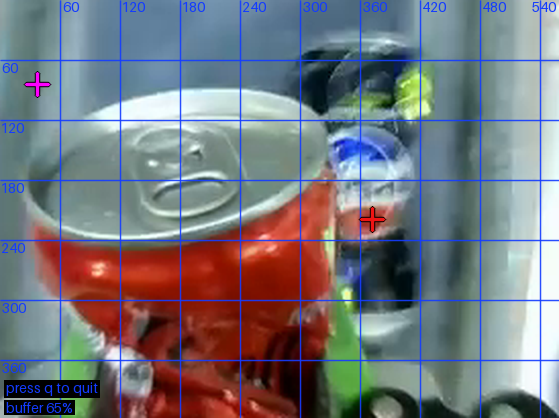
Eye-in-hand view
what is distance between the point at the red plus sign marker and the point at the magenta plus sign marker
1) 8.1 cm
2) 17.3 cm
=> 2) 17.3 cm
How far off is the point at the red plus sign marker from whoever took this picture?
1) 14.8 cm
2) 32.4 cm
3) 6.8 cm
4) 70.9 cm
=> 2) 32.4 cm
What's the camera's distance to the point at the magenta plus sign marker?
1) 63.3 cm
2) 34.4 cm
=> 2) 34.4 cm
